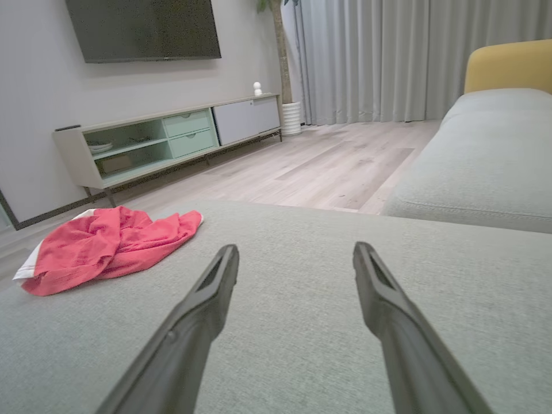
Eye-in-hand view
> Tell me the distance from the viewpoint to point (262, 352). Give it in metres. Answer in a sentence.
The camera sees point (262, 352) at a depth of 0.219 m.
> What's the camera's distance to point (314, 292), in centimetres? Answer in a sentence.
Point (314, 292) appears at a camera distance of 27.0 cm.
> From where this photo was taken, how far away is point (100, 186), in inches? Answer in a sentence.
From where the picture was taken, point (100, 186) is about 70.8 in away.
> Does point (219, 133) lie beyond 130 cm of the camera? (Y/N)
Y
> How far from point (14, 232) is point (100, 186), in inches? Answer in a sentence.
Between point (100, 186) and point (14, 232), the distance is 24.7 in.
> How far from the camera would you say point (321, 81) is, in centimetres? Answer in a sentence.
Looking through the camera, point (321, 81) is about 377.2 cm away.
